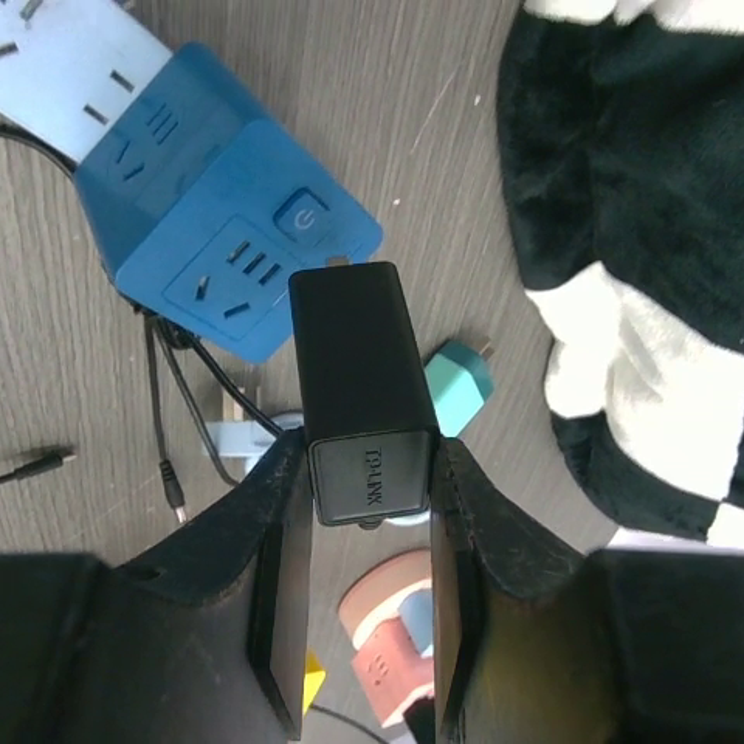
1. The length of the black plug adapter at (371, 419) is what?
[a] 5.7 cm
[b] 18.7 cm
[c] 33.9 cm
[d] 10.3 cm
a
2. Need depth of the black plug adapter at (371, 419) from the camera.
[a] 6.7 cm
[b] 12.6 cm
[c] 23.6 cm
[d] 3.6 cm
b
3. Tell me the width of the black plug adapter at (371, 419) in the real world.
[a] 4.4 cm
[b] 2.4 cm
b
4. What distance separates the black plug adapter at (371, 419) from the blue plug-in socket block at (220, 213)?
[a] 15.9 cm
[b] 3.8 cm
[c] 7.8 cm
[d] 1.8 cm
c
